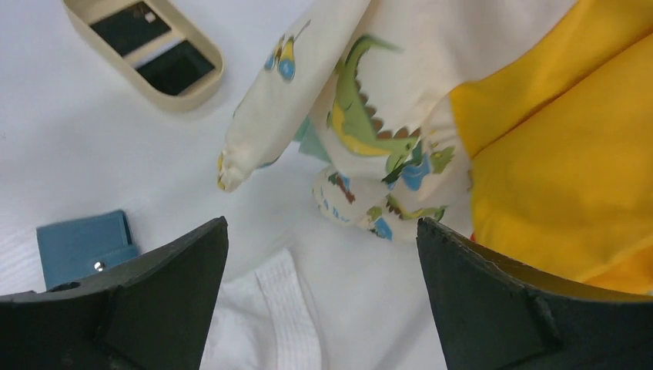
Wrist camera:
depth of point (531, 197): 19.1 centimetres
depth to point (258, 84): 21.9 centimetres
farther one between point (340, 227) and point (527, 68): point (340, 227)
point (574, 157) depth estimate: 16.4 centimetres
